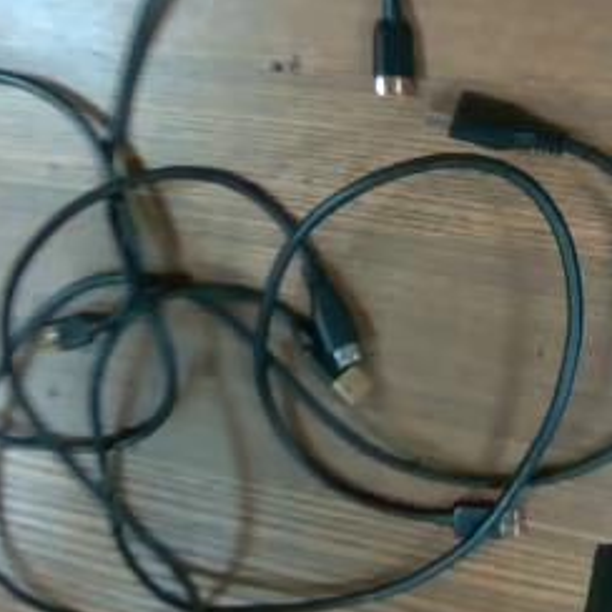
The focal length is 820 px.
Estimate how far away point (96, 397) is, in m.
0.389
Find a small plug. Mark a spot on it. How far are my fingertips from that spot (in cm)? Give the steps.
Where the fingertips would meet: at (283, 582), depth ≈ 9.5 cm
Small plug: at (490, 124), depth ≈ 30.1 cm
Forward = object depth − fingertip depth = 30.1 − 9.5 = 20.6 cm
Right of the fingertips ≈ 7.6 cm
Down from the fingertips ≈ -9.4 cm
Distance = √(forward² + right² + down²) = √(20.6² + 7.6² + (-9.4)²) = 23.9 cm
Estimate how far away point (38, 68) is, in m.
0.357
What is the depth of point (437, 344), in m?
0.339
